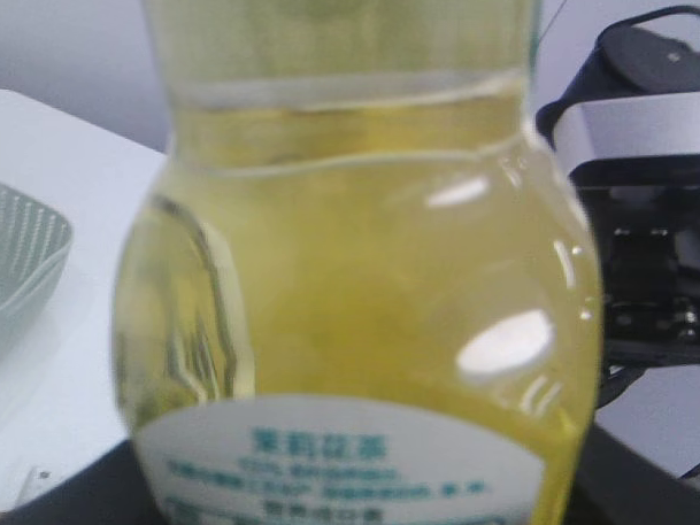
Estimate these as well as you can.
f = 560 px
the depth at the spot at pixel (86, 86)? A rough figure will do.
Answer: 76 cm
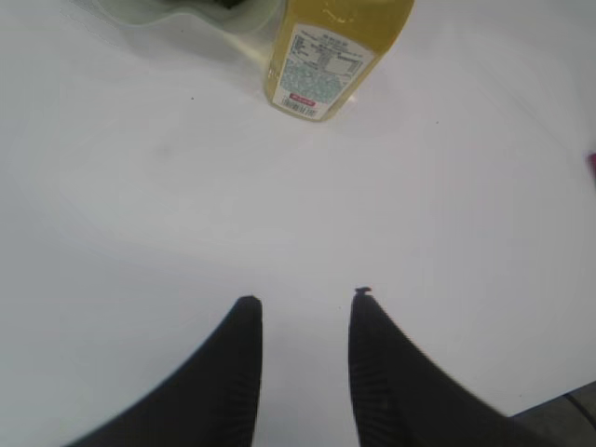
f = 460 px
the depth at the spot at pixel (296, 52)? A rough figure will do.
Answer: 25 cm
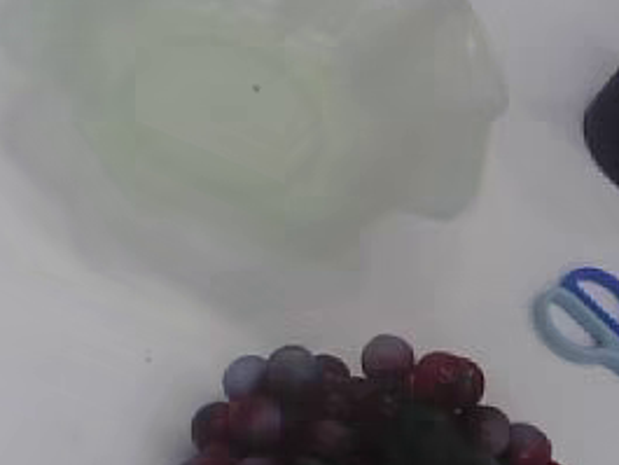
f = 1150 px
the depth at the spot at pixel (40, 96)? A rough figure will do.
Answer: 47 cm
